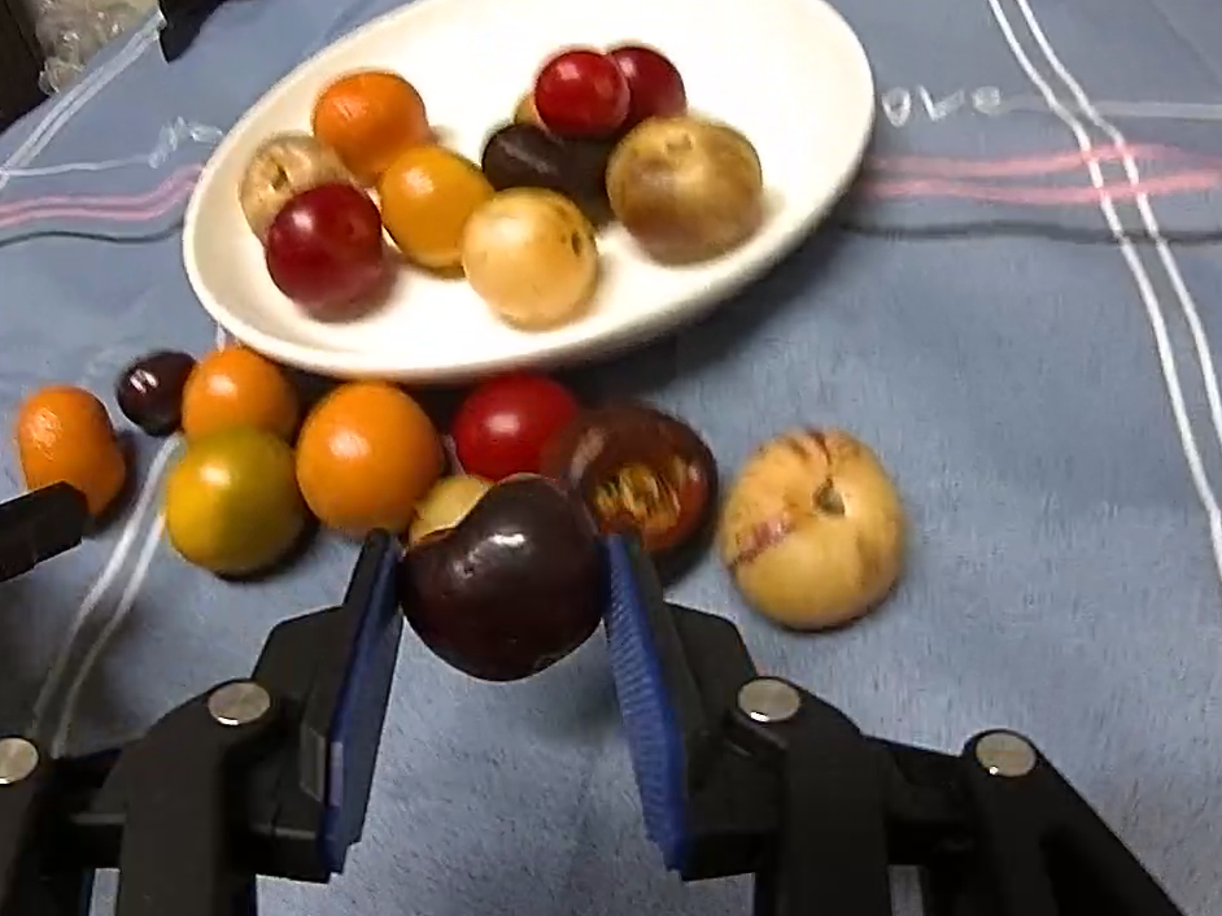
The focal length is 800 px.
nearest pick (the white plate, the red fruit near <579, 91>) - the red fruit
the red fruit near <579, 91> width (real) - 1.2 inches
